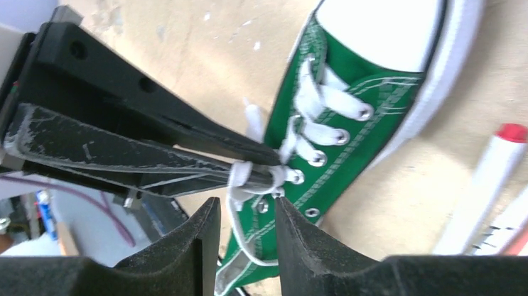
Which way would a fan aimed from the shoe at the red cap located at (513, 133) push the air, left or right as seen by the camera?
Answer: Right
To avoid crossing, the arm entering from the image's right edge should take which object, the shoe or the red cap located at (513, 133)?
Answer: The red cap
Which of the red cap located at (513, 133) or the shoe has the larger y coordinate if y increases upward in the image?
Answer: The shoe
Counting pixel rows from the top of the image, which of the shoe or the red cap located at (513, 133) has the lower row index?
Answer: The shoe
